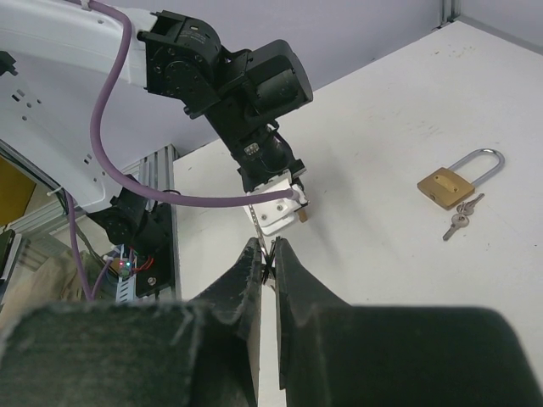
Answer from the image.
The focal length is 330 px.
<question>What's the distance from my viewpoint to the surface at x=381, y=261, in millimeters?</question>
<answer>About 428 millimeters.</answer>
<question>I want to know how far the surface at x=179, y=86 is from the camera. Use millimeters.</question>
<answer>316 millimeters or so.</answer>
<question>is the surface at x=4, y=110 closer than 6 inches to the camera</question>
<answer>no</answer>
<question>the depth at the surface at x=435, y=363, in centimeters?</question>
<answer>It's about 3.1 centimeters away.</answer>
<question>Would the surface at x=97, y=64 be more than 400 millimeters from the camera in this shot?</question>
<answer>no</answer>
